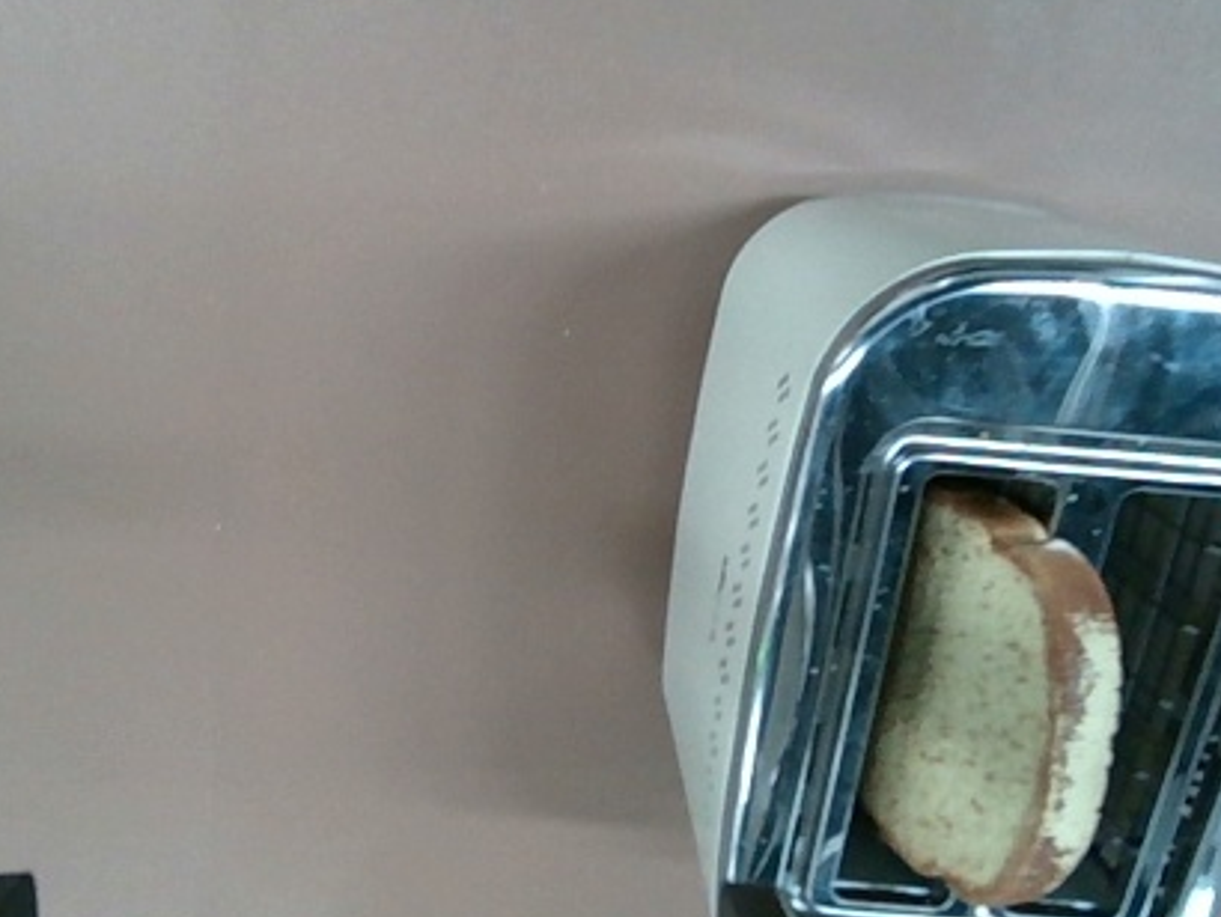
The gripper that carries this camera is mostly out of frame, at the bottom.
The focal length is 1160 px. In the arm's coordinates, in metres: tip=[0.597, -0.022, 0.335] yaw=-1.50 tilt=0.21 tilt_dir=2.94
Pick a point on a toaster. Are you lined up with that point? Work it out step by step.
Toaster: pixel (1183, 415)
Going straight down, the gripper lands at: (477, 377)
Offset right in the image: about 0.187 m
Offset up in the image: about 0.032 m (measured parallel to the ground, though from here the point appears below the landing spot)
Image right, in the arm's axes = (cos(yaw), sin(yaw)) = (cos(-1.50), sin(-1.50)) = (0.071, -0.997)
Image up, in the arm's axes = (-sin(yaw), cos(yaw)) = (0.997, 0.071)
Move = offset right * image right + offset up * image up = 0.187 * (0.071, -0.997) + 0.032 * (0.997, 0.071) = (0.045, -0.184) m
Goal = tip + move = (0.597, -0.022) + (0.045, -0.184) = (0.642, -0.206) m
Distance to move = sqrt(0.045^2 + (-0.184)^2) = 0.189 m
Lined up (within 0.02 m)? 0.189 >= 0.02, so no
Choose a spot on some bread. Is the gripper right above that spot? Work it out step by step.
Bread: pixel (990, 748)
Going straight down, the gripper lands at: (477, 377)
Offset right in the image: about 0.139 m
Offset up in the image: about -0.051 m
Image right, in the arm's axes = (cos(yaw), sin(yaw)) = (cos(-1.50), sin(-1.50)) = (0.071, -0.997)
Image up, in the arm's axes = (-sin(yaw), cos(yaw)) = (0.997, 0.071)
Move = offset right * image right + offset up * image up = 0.139 * (0.071, -0.997) + (-0.051) * (0.997, 0.071) = (-0.041, -0.142) m
Goal = tip + move = (0.597, -0.022) + (-0.041, -0.142) = (0.556, -0.164) m
Distance to move = sqrt((-0.041)^2 + (-0.142)^2) = 0.148 m
Lined up (within 0.02 m)? 0.148 >= 0.02, so no
